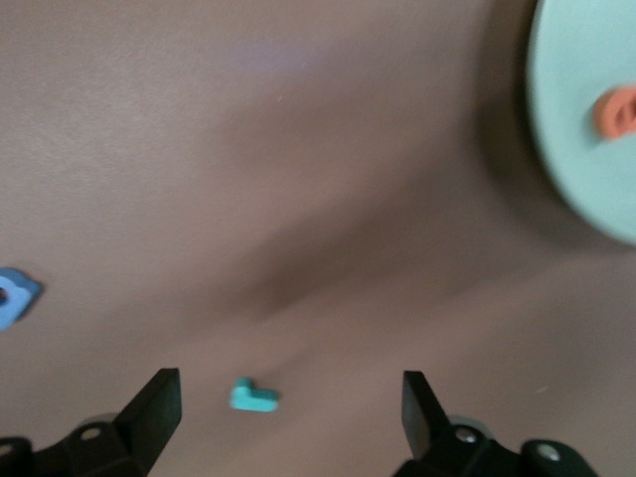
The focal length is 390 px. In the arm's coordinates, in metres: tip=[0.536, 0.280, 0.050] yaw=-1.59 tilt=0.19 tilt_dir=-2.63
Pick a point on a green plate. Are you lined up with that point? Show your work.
Green plate: at (581, 54)
Going straight down, the gripper lands at: (290, 317)
Offset right in the image ~ 0.146 m
Offset up in the image ~ 0.136 m
Image right, in the arm's axes = (cos(yaw), sin(yaw)) = (cos(-1.59), sin(-1.59)) = (-0.019, -1.000)
Image up, in the arm's axes = (-sin(yaw), cos(yaw)) = (1.000, -0.019)
Move = offset right * image right + offset up * image up = 0.146 * (-0.019, -1.000) + 0.136 * (1.000, -0.019) = (0.133, -0.149) m
New position = tip + move = (0.536, 0.280) + (0.133, -0.149) = (0.669, 0.131) m
Distance to move = sqrt(0.133**2 + (-0.149)**2) = 0.200 m
Lined up (within 0.02 m)? 0.200 >= 0.02, so no
